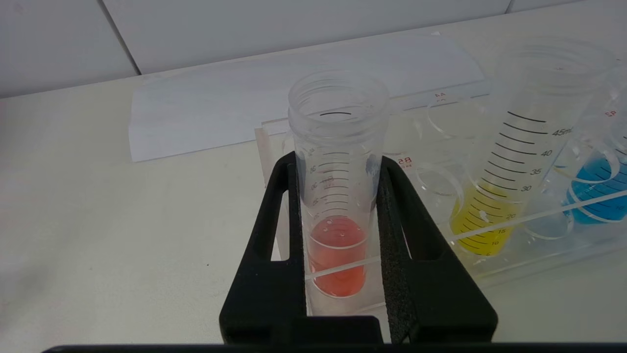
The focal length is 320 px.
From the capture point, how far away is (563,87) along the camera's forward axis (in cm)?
9.6

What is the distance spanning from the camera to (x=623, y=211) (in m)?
0.16

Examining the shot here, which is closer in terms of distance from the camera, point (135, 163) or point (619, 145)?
point (619, 145)

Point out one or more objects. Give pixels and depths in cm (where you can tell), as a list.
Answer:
- clear rack [529, 260]
- white sheet [196, 118]: 26.0 cm

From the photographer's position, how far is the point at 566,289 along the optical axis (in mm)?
177

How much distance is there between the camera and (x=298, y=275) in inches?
3.01

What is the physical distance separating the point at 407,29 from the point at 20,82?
1.245 feet

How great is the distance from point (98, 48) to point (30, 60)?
0.06m

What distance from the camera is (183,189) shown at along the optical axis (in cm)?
22.4

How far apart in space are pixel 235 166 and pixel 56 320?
0.14 meters

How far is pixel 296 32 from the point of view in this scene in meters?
0.31

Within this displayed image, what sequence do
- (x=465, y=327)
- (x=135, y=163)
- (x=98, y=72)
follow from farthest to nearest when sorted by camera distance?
1. (x=98, y=72)
2. (x=135, y=163)
3. (x=465, y=327)

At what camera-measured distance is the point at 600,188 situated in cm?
15.6

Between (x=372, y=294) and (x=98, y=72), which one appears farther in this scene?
(x=98, y=72)

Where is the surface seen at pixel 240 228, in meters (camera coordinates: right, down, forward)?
(-0.045, 0.035, 0.205)

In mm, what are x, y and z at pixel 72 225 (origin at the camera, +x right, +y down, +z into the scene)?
(-159, 34, 209)

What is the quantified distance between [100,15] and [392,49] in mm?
261

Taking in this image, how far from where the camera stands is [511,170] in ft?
0.39
